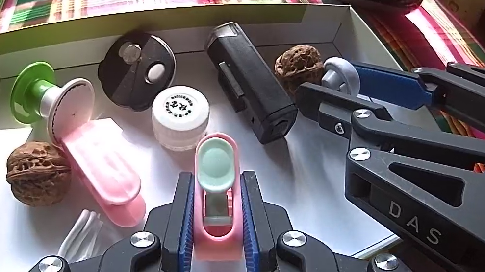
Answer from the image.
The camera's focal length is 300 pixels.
Is the left half of the image free of the brown wrinkled walnut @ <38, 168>? Answer in JSON.
Answer:
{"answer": "no"}
If tape were laid horizontally from the left edge of the picture, which would it reach using less tape, the white cap @ <179, 110> or the brown wrinkled walnut? Answer in JSON.
Answer:
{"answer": "the brown wrinkled walnut"}
